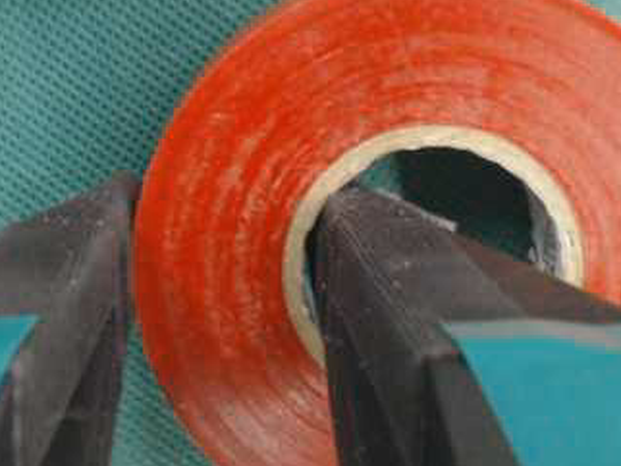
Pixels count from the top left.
Question: distance camera point column 263, row 368
Measure in cm.
Answer: 15.3 centimetres

Question: What's the depth of point column 243, row 128 in this frame (cm)?
Answer: 14.6 centimetres

Question: Say the depth of point column 97, row 397. Measure in cm.
Answer: 14.4 centimetres

Question: How far are point column 357, row 139 and point column 512, row 224 from each other (cm)?
Answer: 4.0 centimetres

Question: Point column 340, row 39 — depth (cm)?
Answer: 14.5 centimetres

Question: Camera distance of point column 230, row 156 (cm)?
Answer: 14.7 centimetres

Question: i need the depth for point column 357, row 139
Measure in cm.
Answer: 14.8 centimetres

